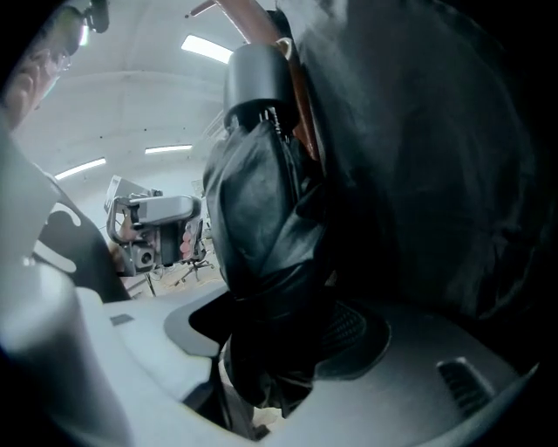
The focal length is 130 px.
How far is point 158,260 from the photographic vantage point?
15.6cm

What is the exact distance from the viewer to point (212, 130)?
283.4 cm

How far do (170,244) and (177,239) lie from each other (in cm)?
1.3

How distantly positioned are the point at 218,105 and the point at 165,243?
136.95 inches

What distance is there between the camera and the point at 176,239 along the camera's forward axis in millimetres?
166

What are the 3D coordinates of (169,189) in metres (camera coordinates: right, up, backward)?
(-3.376, 0.984, -3.331)

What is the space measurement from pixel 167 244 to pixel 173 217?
6.1 cm

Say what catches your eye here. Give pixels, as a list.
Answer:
- grey handle (257, 74)

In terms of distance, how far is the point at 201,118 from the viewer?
2.447 metres

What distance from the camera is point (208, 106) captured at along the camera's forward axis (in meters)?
2.150

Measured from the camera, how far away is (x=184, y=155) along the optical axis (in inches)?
138.91

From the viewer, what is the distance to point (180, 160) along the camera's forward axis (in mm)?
3512

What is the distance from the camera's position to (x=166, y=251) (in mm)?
160

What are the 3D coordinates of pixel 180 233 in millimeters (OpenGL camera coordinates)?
(-142, -18, -166)
